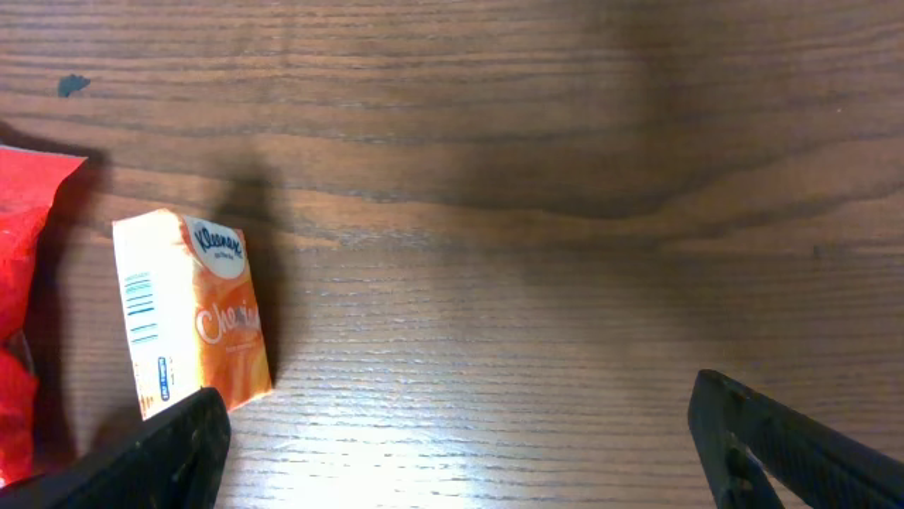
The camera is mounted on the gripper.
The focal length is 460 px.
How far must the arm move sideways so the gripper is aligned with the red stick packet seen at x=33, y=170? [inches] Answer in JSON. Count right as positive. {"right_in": -7.0}
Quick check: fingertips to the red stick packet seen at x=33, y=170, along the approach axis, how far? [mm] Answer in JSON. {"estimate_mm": 119}
